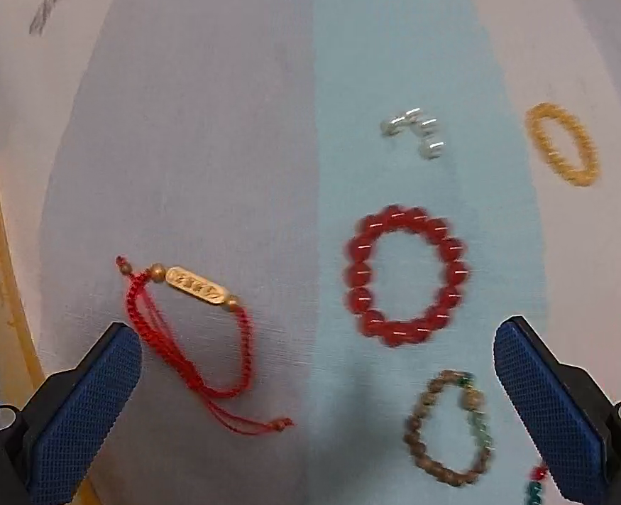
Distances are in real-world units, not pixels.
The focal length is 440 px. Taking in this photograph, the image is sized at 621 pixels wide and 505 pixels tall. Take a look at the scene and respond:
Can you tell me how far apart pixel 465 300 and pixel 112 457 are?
0.200 metres

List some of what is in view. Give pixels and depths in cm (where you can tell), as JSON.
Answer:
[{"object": "brown bead bracelet", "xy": [453, 427]}, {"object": "red bead bracelet", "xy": [407, 275]}, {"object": "gold bar", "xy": [196, 285], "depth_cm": 20.7}]

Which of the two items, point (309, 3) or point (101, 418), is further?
point (309, 3)

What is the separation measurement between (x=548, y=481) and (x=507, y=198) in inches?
7.04

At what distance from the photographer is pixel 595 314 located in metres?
0.240

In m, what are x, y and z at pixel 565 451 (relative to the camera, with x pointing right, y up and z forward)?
(0.050, -0.041, 0.070)

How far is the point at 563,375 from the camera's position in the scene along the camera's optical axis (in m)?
0.080

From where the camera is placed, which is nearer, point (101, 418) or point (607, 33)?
point (101, 418)

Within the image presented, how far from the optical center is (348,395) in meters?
0.206

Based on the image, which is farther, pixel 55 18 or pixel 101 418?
pixel 55 18

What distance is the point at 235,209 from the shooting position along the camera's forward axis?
22.2cm

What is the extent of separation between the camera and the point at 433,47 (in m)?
0.282

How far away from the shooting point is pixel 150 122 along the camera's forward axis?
0.227 metres

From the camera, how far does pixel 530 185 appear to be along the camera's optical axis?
0.257 m

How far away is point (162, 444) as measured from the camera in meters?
0.185

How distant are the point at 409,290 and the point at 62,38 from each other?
272mm

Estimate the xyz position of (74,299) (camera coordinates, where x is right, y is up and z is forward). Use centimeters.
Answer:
(-11.8, -2.6, 19.5)

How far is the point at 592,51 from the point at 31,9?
494 mm
